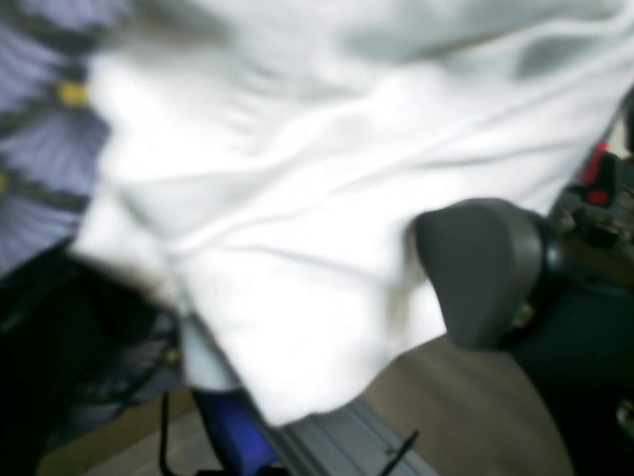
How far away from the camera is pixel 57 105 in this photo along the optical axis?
3.35 inches

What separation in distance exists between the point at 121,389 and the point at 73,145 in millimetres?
94

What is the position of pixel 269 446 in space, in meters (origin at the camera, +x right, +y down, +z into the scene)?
(-0.040, 0.173, 0.294)

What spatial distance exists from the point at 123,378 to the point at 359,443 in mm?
194

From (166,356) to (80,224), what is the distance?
7.6cm

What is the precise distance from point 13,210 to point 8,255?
0.01 metres

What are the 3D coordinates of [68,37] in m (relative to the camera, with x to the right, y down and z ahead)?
(-0.058, -0.047, 0.081)

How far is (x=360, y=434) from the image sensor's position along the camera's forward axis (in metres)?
0.27

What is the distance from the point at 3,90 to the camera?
3.05 inches

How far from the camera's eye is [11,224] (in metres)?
0.09

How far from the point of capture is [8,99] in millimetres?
79

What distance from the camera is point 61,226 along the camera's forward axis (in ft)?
0.29

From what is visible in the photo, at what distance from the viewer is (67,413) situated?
0.12 m

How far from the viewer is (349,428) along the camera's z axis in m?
0.27

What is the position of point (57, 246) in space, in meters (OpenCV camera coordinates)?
(-0.068, 0.002, 0.091)

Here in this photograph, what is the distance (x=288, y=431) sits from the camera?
0.882ft
